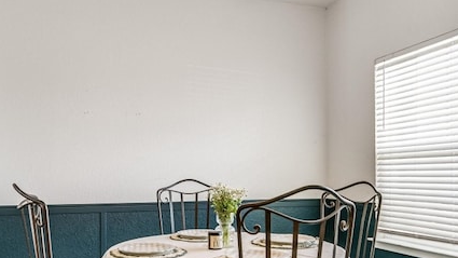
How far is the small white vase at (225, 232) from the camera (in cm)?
217.6
